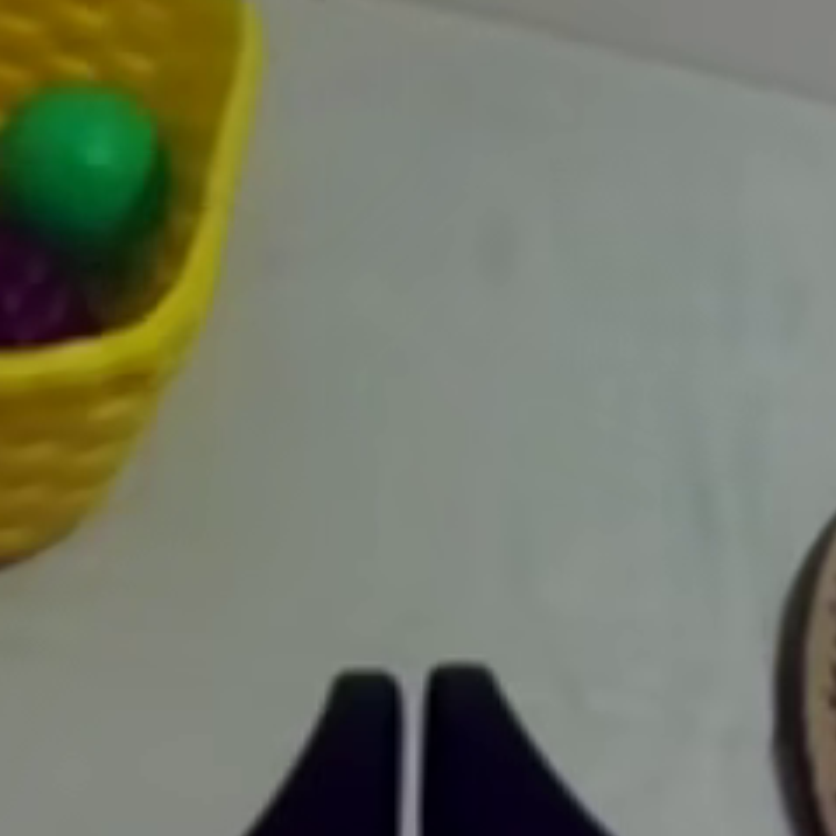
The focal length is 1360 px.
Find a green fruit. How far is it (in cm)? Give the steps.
Location: (75, 166)
Opposite edges: (28, 225), (144, 108)
Size in pixels = √((144 − 28)² + (225 − 108)²) = 165 px
True size ≈ 5.7 cm
Distance from the camera = focal length × true size / size in pixels = 1360 × 5.7 / 165 = 47.0 cm
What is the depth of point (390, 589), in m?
0.432
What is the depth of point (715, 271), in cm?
56.3
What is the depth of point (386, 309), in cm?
51.5
